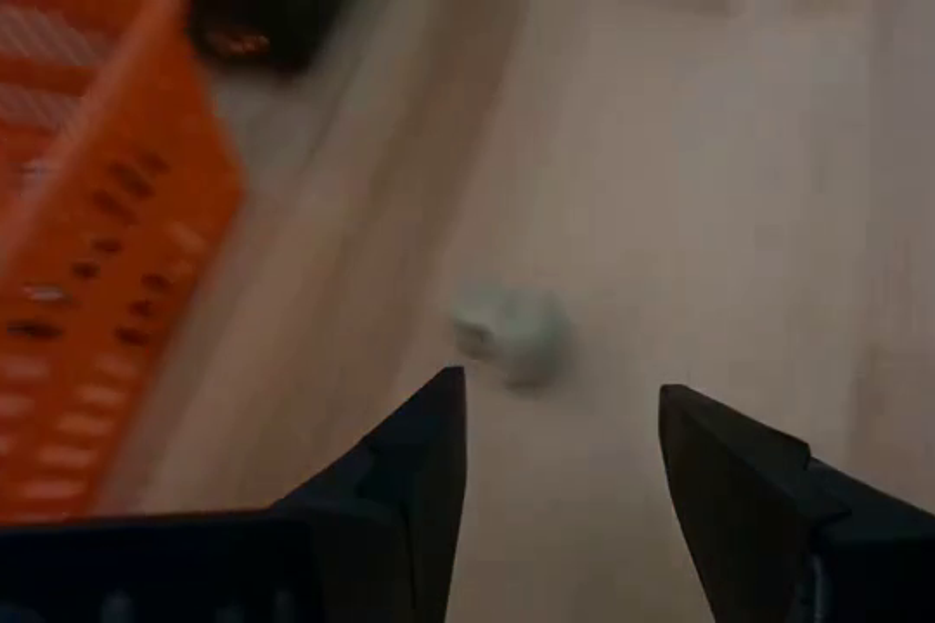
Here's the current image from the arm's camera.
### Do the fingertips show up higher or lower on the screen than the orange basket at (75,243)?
Lower

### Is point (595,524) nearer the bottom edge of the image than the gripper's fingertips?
Yes

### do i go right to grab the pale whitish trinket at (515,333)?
No

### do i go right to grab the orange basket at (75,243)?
No

